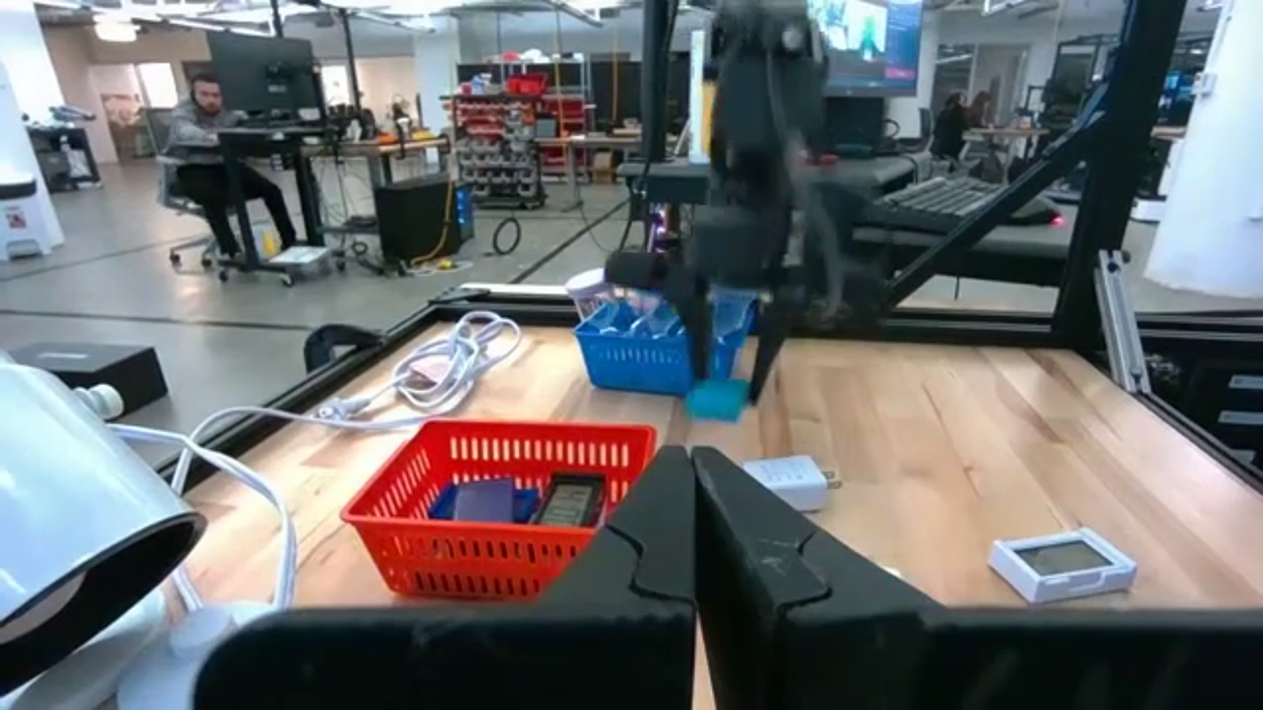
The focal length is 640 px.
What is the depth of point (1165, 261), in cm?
336.3
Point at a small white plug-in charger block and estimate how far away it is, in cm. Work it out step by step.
Position in the image: (1062, 565)
Edges: (999, 574), (1128, 556)
Span in the image = sqrt((1128 - 999)^2 + (574 - 556)^2) = 130 px
Real span ≈ 7.0 cm
Distance = focal length * real span / span in the image = 640 * 7.0 / 130 = 34.5 cm
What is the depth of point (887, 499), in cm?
42.3
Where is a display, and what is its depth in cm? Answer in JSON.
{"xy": [861, 38], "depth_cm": 117.7}
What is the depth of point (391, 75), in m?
4.715
